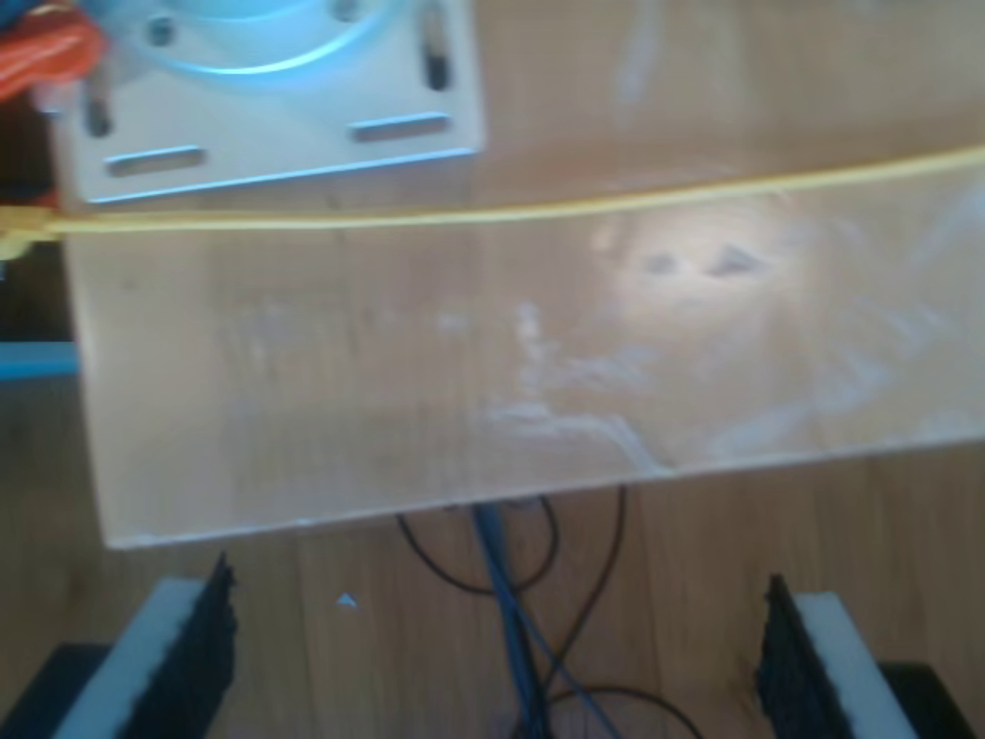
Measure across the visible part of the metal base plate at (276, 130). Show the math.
Real size ≈ 13.2 cm
Opposite edges: (39, 107), (480, 77)
Size in pixels = sqrt((480 - 39)^2 + (107 - 77)^2) = 442 px
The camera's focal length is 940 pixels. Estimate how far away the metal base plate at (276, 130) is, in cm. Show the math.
Depth = focal length * real size / size in pixels = 940 * 13.2 / 442 = 28.1 cm
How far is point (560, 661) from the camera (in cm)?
105.0
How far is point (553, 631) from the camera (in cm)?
104.9
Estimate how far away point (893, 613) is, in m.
1.04
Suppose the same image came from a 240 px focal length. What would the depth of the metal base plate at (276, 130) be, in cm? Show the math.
Depth = focal length * real size / size in pixels = 240 * 13.2 / 442 = 7.2 cm
